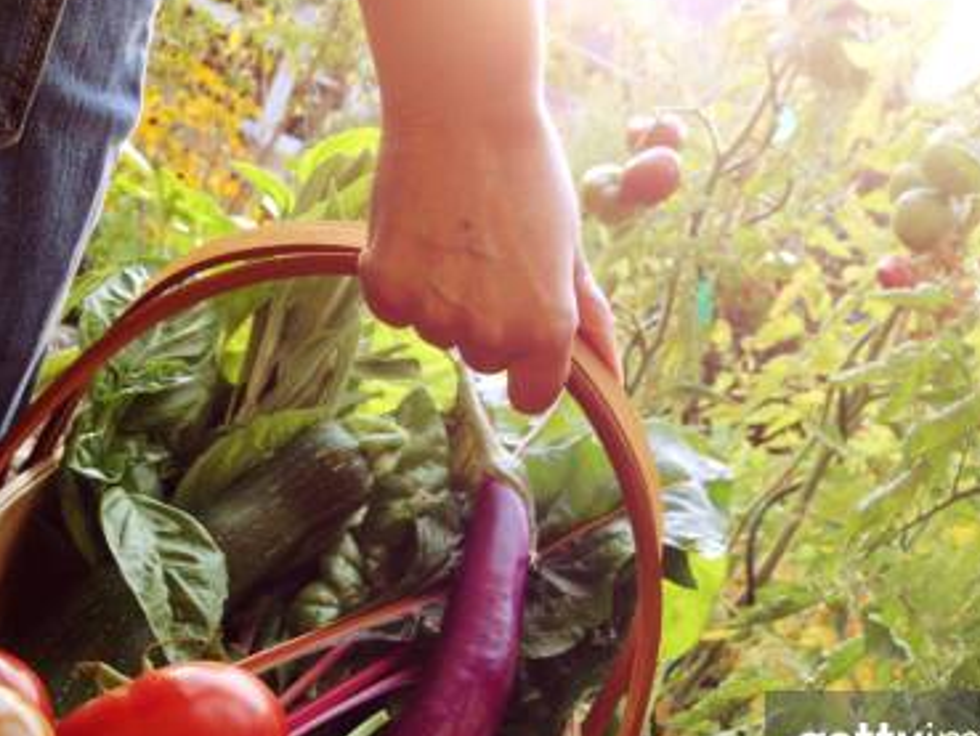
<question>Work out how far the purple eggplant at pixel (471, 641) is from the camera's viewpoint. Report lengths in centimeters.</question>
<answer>90.1 centimeters</answer>
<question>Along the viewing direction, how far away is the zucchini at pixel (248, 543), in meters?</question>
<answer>0.884 meters</answer>
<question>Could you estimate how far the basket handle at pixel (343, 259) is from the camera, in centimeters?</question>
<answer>72.0 centimeters</answer>
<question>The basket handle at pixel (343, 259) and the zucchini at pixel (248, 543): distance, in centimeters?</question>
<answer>21.2 centimeters</answer>
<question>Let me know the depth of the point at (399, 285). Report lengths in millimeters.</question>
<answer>633 millimeters</answer>
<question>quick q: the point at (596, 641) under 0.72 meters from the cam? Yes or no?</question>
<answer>no</answer>
